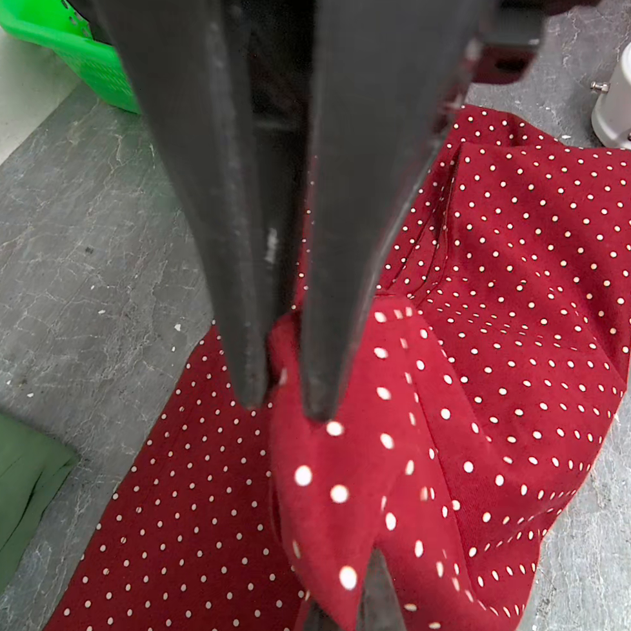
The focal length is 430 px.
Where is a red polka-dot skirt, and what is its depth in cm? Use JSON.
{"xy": [257, 503], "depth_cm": 24.8}
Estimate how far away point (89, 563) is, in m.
0.251
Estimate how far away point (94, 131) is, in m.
0.434
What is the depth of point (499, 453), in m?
0.184
